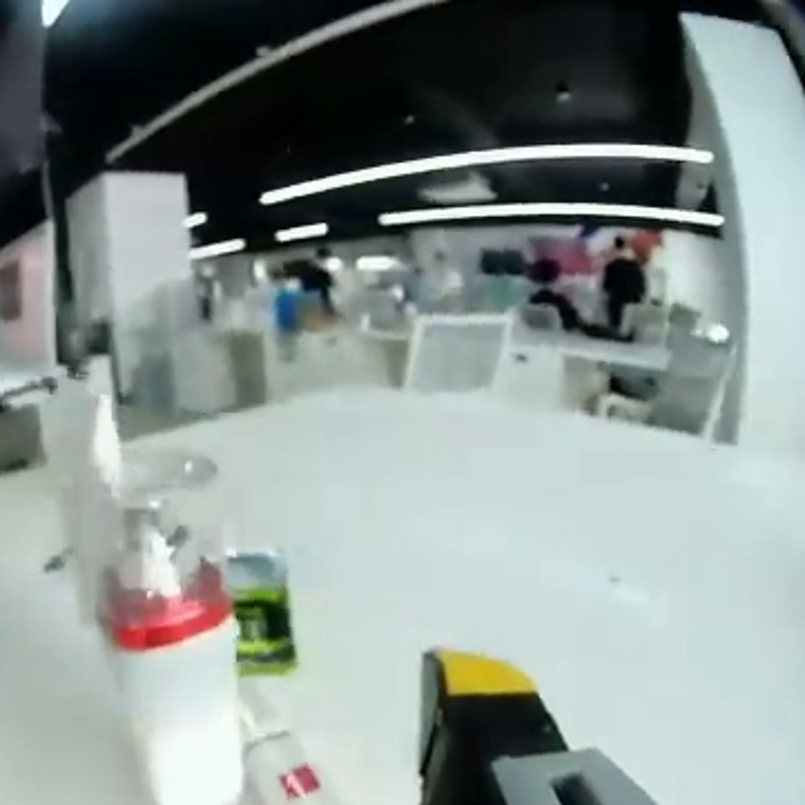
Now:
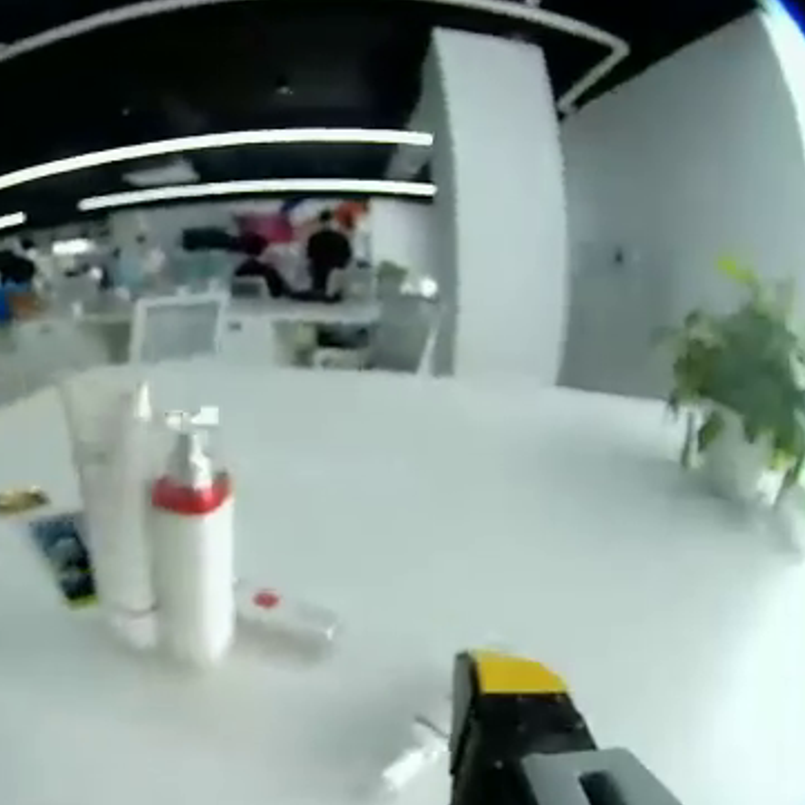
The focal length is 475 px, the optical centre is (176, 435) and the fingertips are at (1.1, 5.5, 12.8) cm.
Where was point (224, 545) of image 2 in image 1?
[211, 691]
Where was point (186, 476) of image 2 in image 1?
[138, 582]
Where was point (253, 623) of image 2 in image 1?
out of view
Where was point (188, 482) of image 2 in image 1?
[136, 594]
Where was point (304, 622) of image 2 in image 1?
out of view
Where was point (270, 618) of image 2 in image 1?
out of view
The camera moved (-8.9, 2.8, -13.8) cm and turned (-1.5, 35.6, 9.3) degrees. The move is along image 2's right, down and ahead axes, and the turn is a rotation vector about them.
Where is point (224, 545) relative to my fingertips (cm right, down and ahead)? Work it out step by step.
Match in image 1: (211, 691)
Lens distortion: noticeable, but triangulation still works here
Without the rotation = (211, 691) rotated by (1.5, -35.6, -9.3) degrees = (-60, 724)
Parallax in x = -60 - 224 = -284 px
Pixels from centre = -60 - 176 = -236 px
Depth = (focal length × move right - pixels from centre × move ahead) / parallax = (475 × (-8.9) - (-236) × (-13.8)) / (-284) = (-4227.5 - 3256.8) / (-284) = -7484.3 / (-284) = 26.4 cm
Right of the camera = (x - centre x) × depth / focal length = (224 - 176) × 26.4 / 475 = 2.7 cm
Down from the camera = (y - centre y) × depth / focal length = (545 - 435) × 26.4 / 475 = 6.1 cm
From the fingertips = (right, down, depth) - fingertips = (2.7, 6.1, 26.4) - (1.1, 5.5, 12.8) = (1.6, 0.6, 13.6) cm
Between the fingers? no
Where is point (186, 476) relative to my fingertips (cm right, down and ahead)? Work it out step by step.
Match in image 1: (138, 582)
Lens distortion: small
Without the rotation = (138, 582) rotated by (1.5, -35.6, -9.3) degrees = (-186, 641)
Parallax in x = -186 - 186 = -372 px
Pixels from centre = -186 - 176 = -362 px
Depth = (focal length × move right - pixels from centre × move ahead) / parallax = (475 × (-8.9) - (-362) × (-13.8)) / (-372) = (-4227.5 - 4995.6) / (-372) = -9223.1 / (-372) = 24.8 cm
Right of the camera = (x - centre x) × depth / focal length = (186 - 176) × 24.8 / 475 = 0.5 cm
Down from the camera = (y - centre y) × depth / focal length = (476 - 435) × 24.8 / 475 = 2.1 cm
From the fingertips = (right, down, depth) - fingertips = (0.5, 2.1, 24.8) - (1.1, 5.5, 12.8) = (-0.6, -3.4, 12.0) cm
Between the fingers? no
